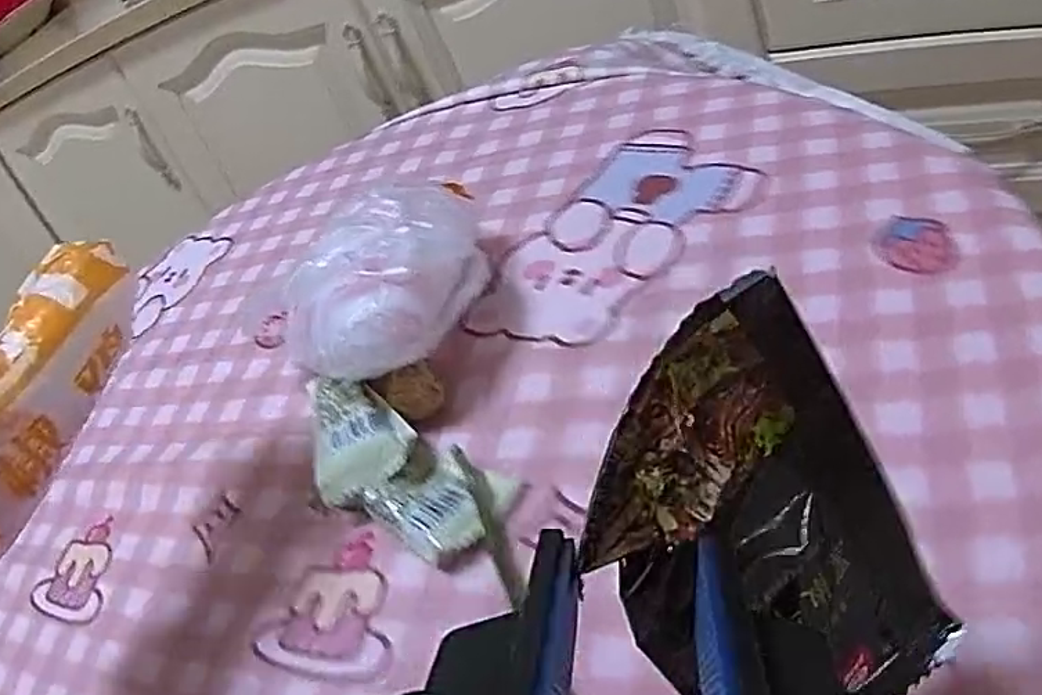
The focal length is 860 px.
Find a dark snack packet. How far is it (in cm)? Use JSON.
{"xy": [741, 434], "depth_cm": 13.8}
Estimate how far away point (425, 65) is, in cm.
87.7
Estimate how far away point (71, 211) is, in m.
1.165
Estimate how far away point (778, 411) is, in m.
0.140
